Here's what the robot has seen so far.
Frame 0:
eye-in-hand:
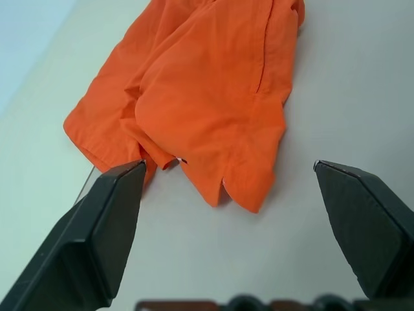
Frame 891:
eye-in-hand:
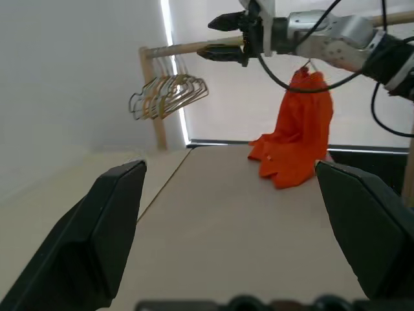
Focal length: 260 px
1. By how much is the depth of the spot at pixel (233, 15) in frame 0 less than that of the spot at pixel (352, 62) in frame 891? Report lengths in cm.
13.1 centimeters
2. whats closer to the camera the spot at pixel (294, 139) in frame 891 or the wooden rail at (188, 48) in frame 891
the spot at pixel (294, 139) in frame 891
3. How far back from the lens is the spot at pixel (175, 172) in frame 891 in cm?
64.7 centimeters
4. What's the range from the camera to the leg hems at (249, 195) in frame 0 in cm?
17.8 centimeters
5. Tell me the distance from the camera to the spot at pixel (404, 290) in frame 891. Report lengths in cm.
6.3 centimeters
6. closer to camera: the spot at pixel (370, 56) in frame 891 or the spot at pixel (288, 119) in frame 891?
the spot at pixel (370, 56) in frame 891
